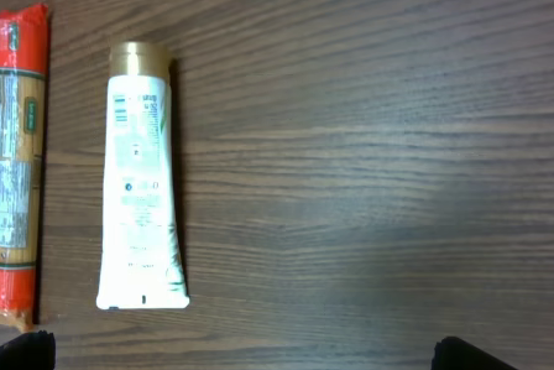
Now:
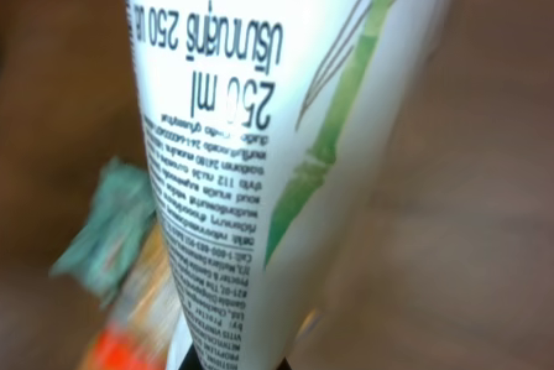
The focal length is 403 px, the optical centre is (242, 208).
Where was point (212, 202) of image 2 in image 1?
moved
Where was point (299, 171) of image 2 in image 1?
moved
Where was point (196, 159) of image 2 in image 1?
moved
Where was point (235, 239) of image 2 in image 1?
moved
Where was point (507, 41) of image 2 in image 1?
out of view
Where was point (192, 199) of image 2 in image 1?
moved
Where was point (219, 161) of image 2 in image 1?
moved
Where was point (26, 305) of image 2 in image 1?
out of view
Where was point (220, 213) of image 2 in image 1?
moved
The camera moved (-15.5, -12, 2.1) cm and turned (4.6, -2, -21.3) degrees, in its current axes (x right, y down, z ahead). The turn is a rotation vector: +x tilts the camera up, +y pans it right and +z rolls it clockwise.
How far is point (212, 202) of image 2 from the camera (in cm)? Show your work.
Match in image 1: it moved, so can't triangulate
Depth by eye ≈ 5.6 cm
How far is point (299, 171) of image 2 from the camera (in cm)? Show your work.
Match in image 1: it moved, so can't triangulate
Depth by eye ≈ 5.4 cm
